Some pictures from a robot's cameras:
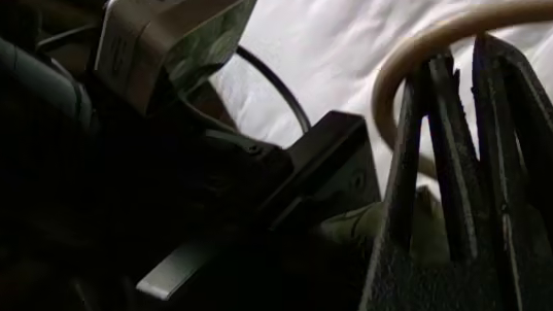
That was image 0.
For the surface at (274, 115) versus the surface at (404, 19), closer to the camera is the surface at (404, 19).
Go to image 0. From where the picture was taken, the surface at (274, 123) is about 30.5 inches away.
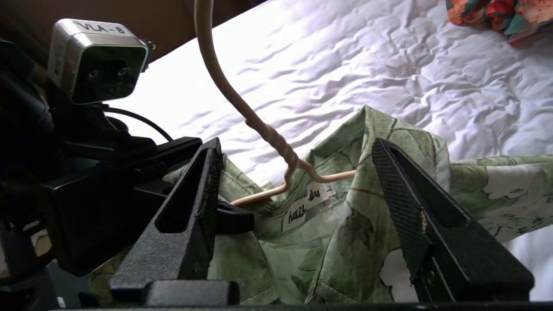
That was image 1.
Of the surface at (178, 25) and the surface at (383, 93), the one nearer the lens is the surface at (383, 93).
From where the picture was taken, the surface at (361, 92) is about 25.7 inches away.
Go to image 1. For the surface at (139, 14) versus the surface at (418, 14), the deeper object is the surface at (139, 14).
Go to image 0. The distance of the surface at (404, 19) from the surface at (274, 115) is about 7.6 inches.
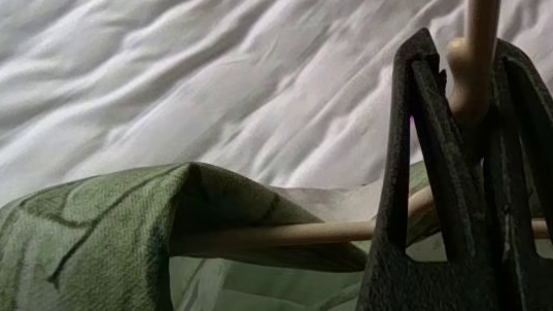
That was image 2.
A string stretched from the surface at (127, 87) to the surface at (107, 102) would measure 0.8 inches.
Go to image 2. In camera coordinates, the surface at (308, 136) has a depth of 22.1 inches.
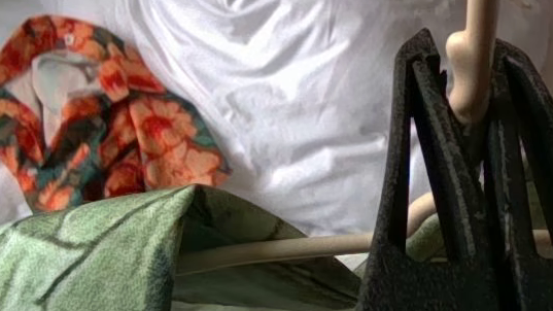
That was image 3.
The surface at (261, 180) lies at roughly 37.0 inches from the camera.
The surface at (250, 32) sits 35.9 inches from the camera.
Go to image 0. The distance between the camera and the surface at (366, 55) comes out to 27.5 inches.
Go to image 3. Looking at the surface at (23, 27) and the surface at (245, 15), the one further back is the surface at (23, 27).
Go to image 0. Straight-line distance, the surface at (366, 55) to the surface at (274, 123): 5.5 inches.
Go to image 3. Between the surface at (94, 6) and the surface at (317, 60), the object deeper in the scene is the surface at (94, 6).
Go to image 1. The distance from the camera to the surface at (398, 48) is 27.4 inches.
